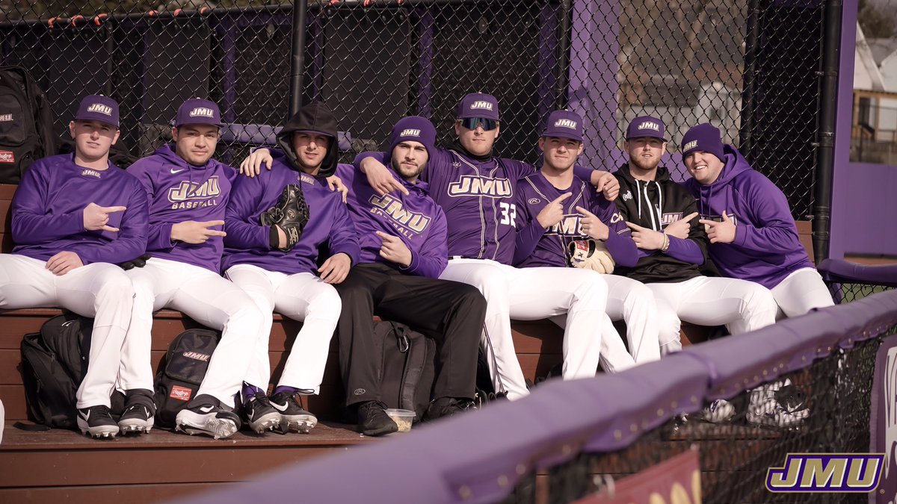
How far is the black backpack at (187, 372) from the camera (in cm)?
715.2
